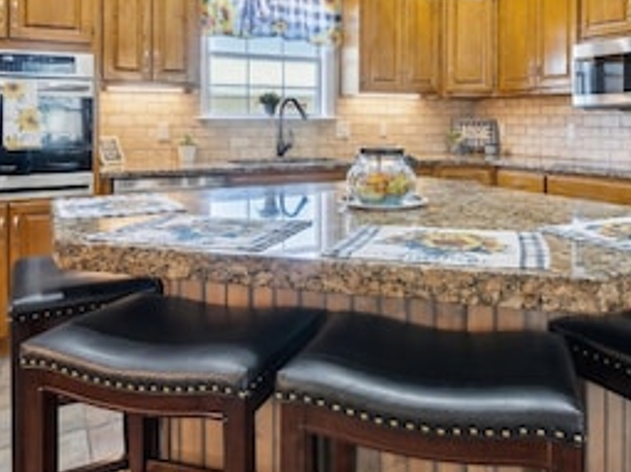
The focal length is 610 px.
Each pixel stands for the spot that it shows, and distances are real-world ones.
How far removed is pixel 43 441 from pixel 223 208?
72cm

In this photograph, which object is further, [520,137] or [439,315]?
[520,137]

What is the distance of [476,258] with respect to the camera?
1131 millimetres

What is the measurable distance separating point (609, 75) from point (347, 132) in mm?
1999

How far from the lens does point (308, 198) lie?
2022 mm

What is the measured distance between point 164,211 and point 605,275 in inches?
46.1

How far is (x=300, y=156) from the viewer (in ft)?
15.1

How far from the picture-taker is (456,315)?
54.9 inches

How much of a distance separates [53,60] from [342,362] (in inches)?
109

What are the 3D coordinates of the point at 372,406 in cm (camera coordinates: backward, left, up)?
(-105, -10, -27)

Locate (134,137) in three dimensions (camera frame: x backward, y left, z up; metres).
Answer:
(-4.09, 1.17, 0.69)

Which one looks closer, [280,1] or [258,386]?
[258,386]

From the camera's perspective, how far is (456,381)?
3.63 feet

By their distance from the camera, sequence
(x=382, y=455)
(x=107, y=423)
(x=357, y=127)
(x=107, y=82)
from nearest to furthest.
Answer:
(x=382, y=455)
(x=107, y=423)
(x=107, y=82)
(x=357, y=127)

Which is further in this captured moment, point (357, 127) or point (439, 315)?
point (357, 127)

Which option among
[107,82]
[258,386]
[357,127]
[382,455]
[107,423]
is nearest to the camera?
[258,386]

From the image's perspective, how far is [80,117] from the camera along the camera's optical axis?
3.35 meters

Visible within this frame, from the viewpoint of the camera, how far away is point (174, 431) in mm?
1712

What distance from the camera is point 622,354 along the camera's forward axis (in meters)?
1.23

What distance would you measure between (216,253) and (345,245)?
0.83ft

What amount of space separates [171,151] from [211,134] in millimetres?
302

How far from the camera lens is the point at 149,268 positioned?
4.25ft

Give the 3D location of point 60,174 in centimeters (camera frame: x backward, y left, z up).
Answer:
(-336, 133, 36)
